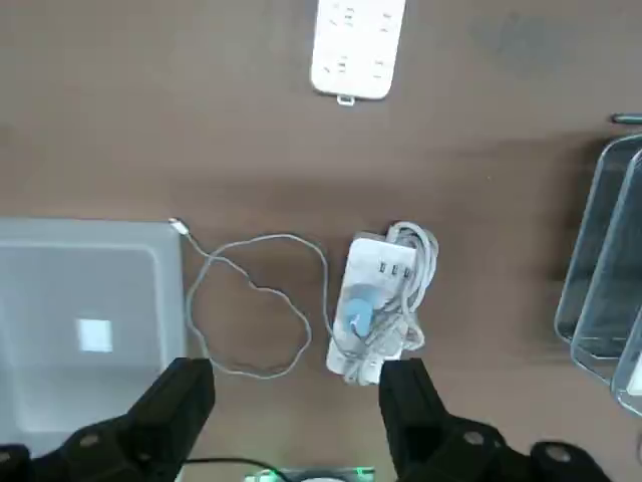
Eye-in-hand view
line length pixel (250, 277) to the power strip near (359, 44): 280 mm
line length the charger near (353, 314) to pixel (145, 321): 259 mm
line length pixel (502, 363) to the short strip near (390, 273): 247 mm
